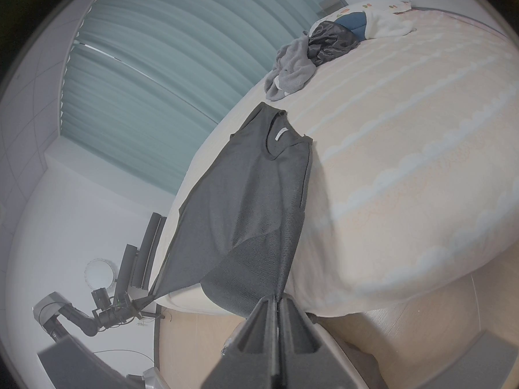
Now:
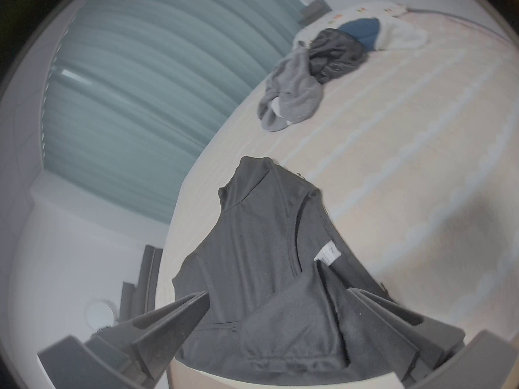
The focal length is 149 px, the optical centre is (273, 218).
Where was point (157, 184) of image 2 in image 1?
[169, 155]
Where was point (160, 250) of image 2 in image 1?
[165, 218]
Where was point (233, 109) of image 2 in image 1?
[248, 89]
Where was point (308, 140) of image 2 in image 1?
[294, 103]
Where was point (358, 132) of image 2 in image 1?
[327, 93]
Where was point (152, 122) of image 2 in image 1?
[171, 95]
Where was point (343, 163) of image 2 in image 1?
[311, 112]
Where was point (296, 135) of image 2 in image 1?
[288, 101]
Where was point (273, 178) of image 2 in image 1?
[265, 129]
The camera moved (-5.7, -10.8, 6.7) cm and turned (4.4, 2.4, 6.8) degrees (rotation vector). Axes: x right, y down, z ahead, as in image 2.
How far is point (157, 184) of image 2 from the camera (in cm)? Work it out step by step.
Match in image 1: (169, 155)
Lens distortion: too large to triangulate
Depth ≈ 167.5 cm
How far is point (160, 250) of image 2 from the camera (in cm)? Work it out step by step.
Match in image 1: (165, 218)
Lens distortion: too large to triangulate
Depth ≈ 197.8 cm
